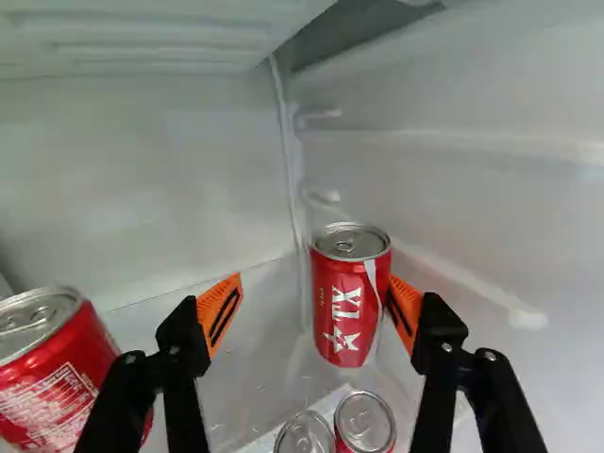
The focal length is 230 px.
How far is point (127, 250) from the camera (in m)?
0.25
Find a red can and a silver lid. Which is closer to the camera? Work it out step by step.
Red can: at (59, 351), depth ≈ 9.3 cm
Silver lid: at (365, 425), depth ≈ 19.9 cm
Comparison: 9.3 < 19.9
Closer: red can
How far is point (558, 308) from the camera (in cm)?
10.9
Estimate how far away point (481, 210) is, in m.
0.13
